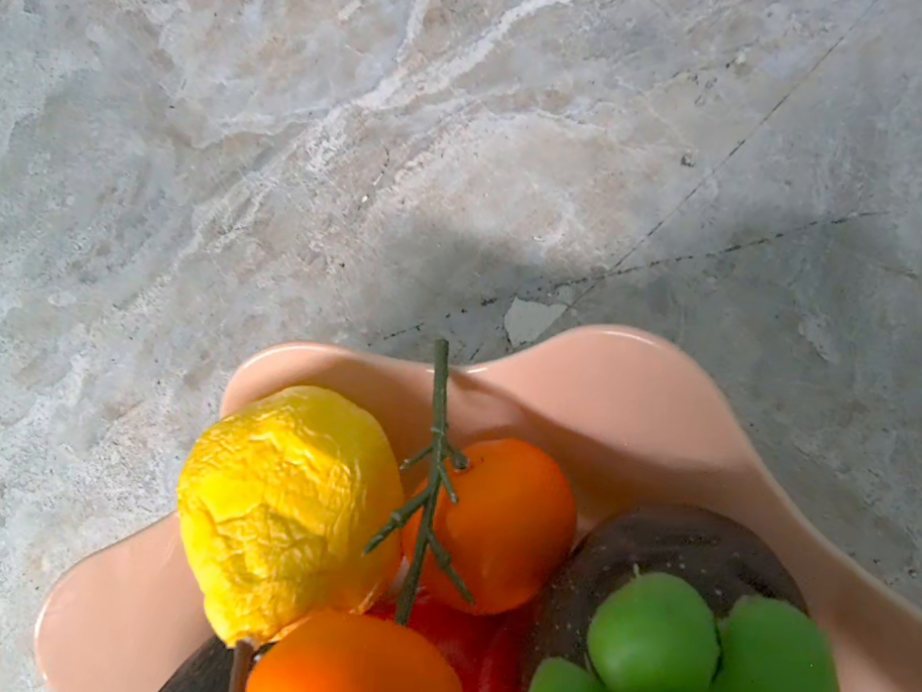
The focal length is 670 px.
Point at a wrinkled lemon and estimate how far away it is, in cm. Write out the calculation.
Position in the image: (286, 507)
Edges: (184, 542), (399, 476)
Size in the image = sqrt((399 - 184)^2 + (542 - 476)^2) = 225 px
Actual size: about 5.1 cm
Depth = focal length * actual size / size in the image = 670 * 5.1 / 225 = 15.2 cm
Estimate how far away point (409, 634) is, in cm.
12.2
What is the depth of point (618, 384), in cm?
15.0
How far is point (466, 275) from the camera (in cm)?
23.3
